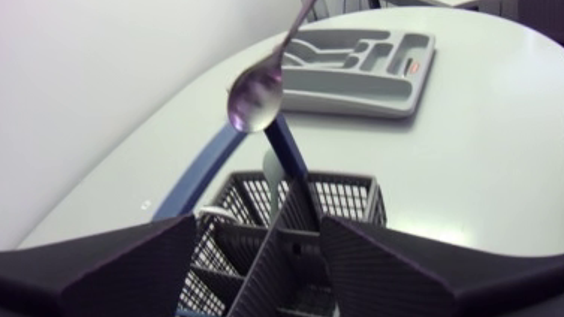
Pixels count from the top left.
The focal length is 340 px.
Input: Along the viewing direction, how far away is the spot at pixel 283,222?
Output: The spot at pixel 283,222 sits about 28.4cm away.
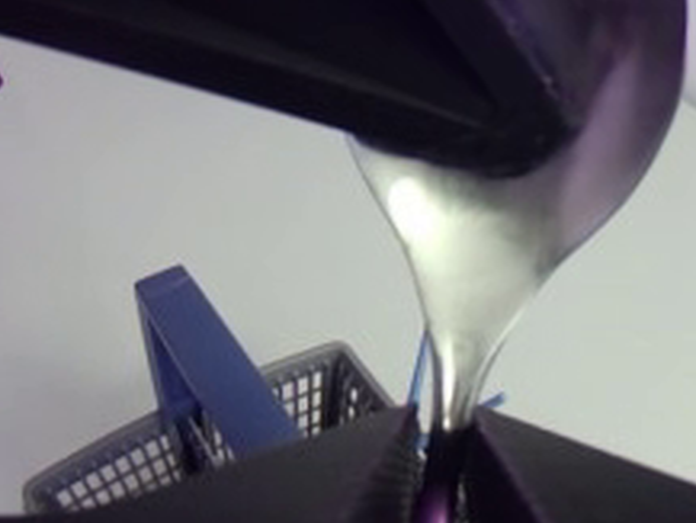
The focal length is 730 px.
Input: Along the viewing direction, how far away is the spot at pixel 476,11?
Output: The spot at pixel 476,11 sits about 11.5cm away.
